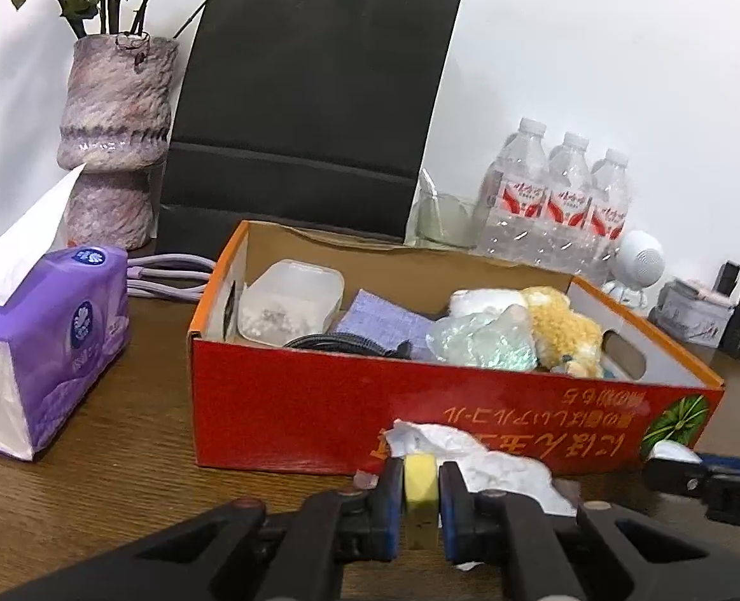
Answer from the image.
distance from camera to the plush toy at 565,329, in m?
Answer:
approximately 0.367 meters
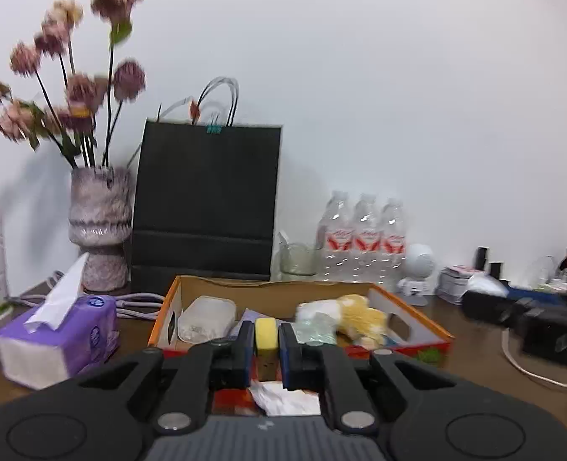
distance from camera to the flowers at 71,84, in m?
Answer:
approximately 0.370 meters
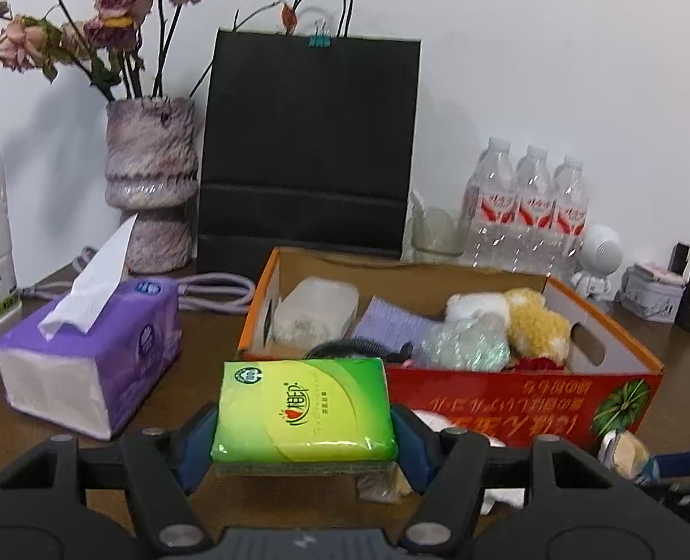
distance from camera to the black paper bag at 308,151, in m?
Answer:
approximately 0.484 meters
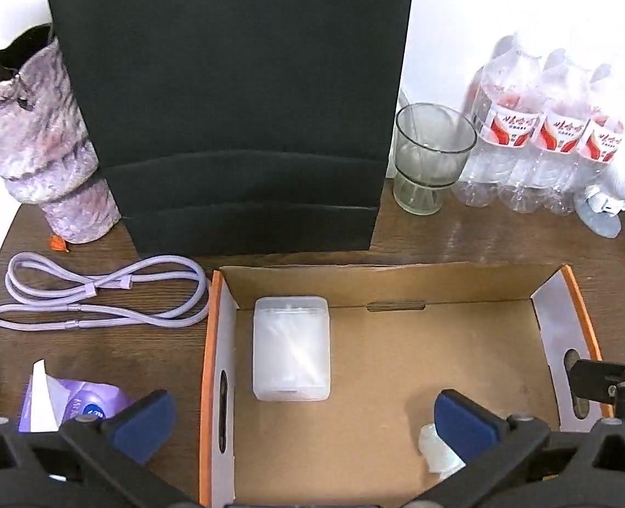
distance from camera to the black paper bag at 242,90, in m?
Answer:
approximately 0.287 meters
